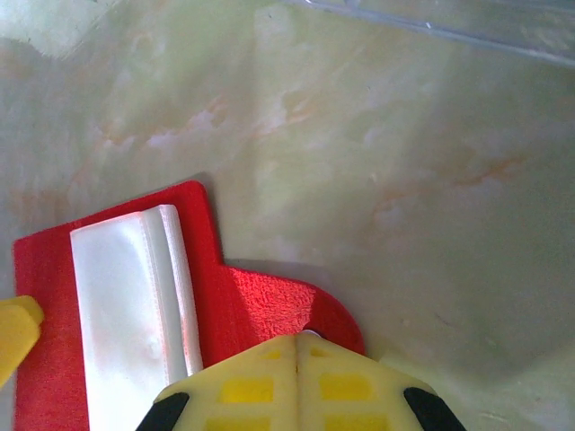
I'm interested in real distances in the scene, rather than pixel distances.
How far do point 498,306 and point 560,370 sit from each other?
1.5 centimetres

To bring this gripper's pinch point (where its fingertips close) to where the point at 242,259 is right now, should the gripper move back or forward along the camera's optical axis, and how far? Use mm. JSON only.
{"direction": "forward", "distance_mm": 18}

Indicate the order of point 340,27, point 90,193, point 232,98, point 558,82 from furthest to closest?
point 90,193, point 232,98, point 340,27, point 558,82

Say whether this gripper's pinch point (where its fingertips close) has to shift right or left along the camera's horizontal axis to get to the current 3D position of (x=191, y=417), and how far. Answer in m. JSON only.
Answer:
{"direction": "left", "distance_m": 0.018}

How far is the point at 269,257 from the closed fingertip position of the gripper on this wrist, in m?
0.028

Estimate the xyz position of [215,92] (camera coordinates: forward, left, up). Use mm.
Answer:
(116, 25, 41)

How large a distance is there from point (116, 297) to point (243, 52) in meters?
0.098

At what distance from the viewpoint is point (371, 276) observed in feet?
0.289

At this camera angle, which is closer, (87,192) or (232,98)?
(232,98)

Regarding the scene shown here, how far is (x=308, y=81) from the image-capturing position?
3.82 inches

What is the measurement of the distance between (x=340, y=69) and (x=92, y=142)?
12.2 centimetres

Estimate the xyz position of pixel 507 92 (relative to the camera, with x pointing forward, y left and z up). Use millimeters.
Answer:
(72, -45, 25)

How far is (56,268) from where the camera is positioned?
16.9cm

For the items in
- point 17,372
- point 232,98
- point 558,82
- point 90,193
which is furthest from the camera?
point 17,372

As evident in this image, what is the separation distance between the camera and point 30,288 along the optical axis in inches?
7.31

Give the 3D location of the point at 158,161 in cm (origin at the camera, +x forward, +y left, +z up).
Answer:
(13.2, 5.0, 2.1)

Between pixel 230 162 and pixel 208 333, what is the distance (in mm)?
56

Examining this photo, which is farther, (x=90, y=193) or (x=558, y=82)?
(x=90, y=193)

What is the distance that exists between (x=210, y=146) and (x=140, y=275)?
0.166 feet

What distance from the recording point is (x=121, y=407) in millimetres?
129

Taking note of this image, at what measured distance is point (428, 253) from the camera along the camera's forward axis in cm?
8.1

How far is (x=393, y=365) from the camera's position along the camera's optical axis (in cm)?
8.5

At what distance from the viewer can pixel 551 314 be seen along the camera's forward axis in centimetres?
6.8

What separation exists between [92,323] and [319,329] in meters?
0.099

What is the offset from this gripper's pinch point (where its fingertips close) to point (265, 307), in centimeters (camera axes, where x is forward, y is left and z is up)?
(0.9, 0.9, 1.0)

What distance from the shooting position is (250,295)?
0.105 meters

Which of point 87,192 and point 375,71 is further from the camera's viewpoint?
point 87,192
